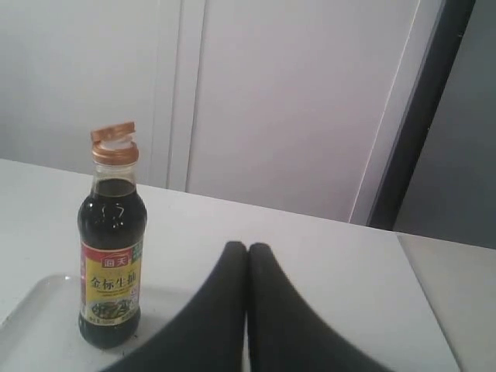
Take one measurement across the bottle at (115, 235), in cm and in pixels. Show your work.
Actual size ≈ 5.8 cm
Opposite edges: (80, 235), (142, 235)
Size in the image = 142 - 80 = 62 px
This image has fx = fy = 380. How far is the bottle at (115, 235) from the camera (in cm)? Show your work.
Depth = focal length · actual size / size in the image = 380 · 5.8 / 62 = 35.5 cm
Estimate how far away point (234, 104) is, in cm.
114.6
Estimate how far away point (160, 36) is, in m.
1.082
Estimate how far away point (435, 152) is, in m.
1.037
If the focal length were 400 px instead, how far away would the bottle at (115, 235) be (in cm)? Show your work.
Depth = focal length · actual size / size in the image = 400 · 5.8 / 62 = 37.4 cm
